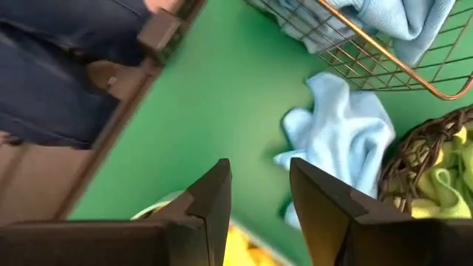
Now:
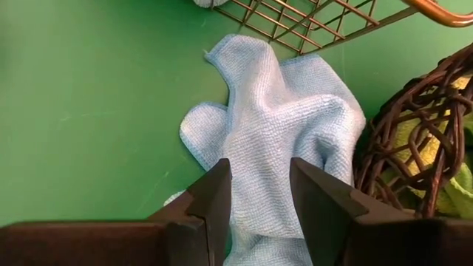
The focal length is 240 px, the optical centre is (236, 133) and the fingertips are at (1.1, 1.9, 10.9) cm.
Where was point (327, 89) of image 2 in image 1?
[376, 114]
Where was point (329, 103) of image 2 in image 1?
[377, 122]
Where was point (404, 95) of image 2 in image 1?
[421, 126]
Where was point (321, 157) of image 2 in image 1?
[366, 149]
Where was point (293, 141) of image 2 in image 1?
[352, 138]
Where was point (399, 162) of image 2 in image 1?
[409, 161]
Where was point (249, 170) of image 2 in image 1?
[325, 149]
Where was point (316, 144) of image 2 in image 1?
[365, 141]
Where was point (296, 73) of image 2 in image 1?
[358, 101]
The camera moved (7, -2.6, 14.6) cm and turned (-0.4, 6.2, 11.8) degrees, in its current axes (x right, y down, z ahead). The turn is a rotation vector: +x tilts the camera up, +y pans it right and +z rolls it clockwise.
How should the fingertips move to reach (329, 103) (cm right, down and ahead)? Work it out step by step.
Match in image 1: (377, 122)
Lens distortion: small, but the point shifts too little to triangulate reliably
Depth by eye ~ 15.0 cm
Right of the camera = (x - centre x) * depth / focal length = (329 - 236) * 15.0 / 240 = 5.8 cm
Down from the camera = (y - centre y) * depth / focal length = (103 - 133) * 15.0 / 240 = -1.9 cm
Offset = (right, down, depth) - fingertips = (5.8, -1.9, 15.0) - (1.1, 1.9, 10.9) = (4.7, -3.8, 4.1) cm
Would closing now pinch that exact spot? no
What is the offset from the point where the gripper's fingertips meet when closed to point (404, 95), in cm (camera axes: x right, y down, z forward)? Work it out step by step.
Match in image 1: (421, 126)
Lens distortion: small, but the point shifts too little to triangulate reliably
Depth by eye ~ 15.8 cm
Right of the camera ~ 11.3 cm
Down from the camera ~ -2.5 cm
Offset = (right, down, depth) - fingertips = (11.3, -2.5, 15.8) - (1.1, 1.9, 10.9) = (10.2, -4.4, 4.9) cm
Would closing now pinch that exact spot? no
